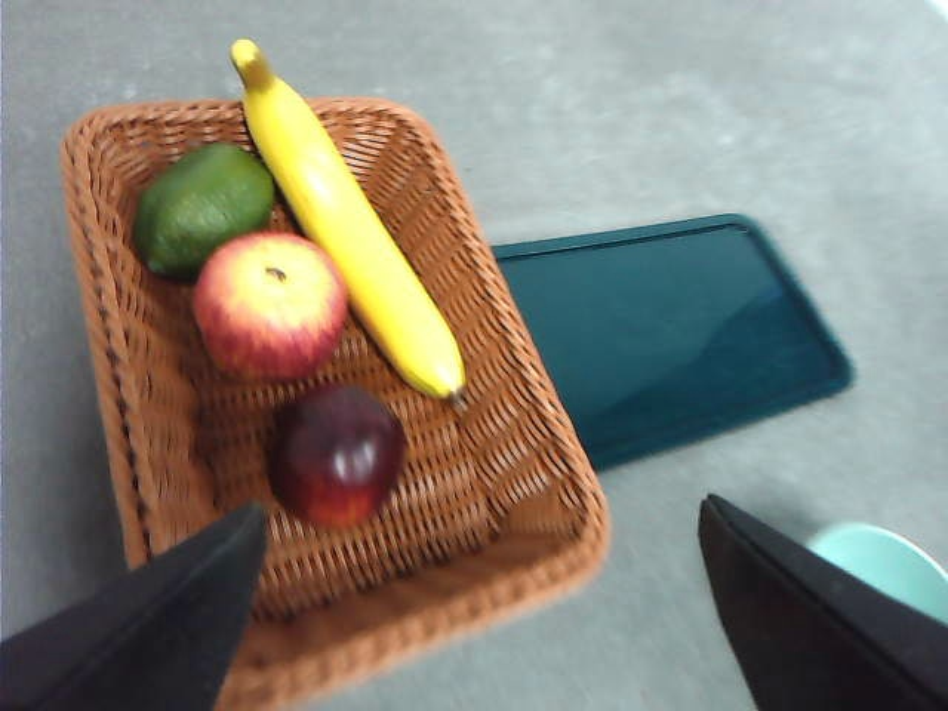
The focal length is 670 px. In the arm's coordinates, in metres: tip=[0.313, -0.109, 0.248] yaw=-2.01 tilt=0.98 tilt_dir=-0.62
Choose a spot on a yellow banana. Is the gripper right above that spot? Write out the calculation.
Yellow banana: pixel (336, 218)
Going straight down, the gripper lands at: (379, 672)
Error right in the picture ≈ -0.042 m
Error up in the picture ≈ 0.216 m
Picture right, in the arm's axes = (cos(yaw), sin(yaw)) = (cos(-2.01), sin(-2.01)) = (-0.425, -0.905)
Picture up, in the arm's axes = (-sin(yaw), cos(yaw)) = (0.905, -0.425)
Move = error right × picture right + error up × picture up = -0.042 × (-0.425, -0.905) + 0.216 × (0.905, -0.425) = (0.213, -0.054) m
New position = tip + move = (0.313, -0.109) + (0.213, -0.054) = (0.526, -0.163) m
Length of the move = √(0.213² + (-0.054)²) = 0.220 m
Lined up (within 0.02 m)? 0.220 ≥ 0.02, so no
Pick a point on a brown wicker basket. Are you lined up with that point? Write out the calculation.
Brown wicker basket: pixel (492, 525)
Going straight down, the gripper lands at: (379, 672)
Error right in the picture ≈ 0.057 m
Error up in the picture ≈ 0.080 m
Picture right, in the arm's axes = (cos(yaw), sin(yaw)) = (cos(-2.01), sin(-2.01)) = (-0.425, -0.905)
Picture up, in the arm's axes = (-sin(yaw), cos(yaw)) = (0.905, -0.425)
Move = error right × picture right + error up × picture up = 0.057 × (-0.425, -0.905) + 0.080 × (0.905, -0.425) = (0.048, -0.086) m
New position = tip + move = (0.313, -0.109) + (0.048, -0.086) = (0.361, -0.195) m
Length of the move = √(0.048² + (-0.086)²) = 0.098 m
Lined up (within 0.02 m)? 0.098 ≥ 0.02, so no
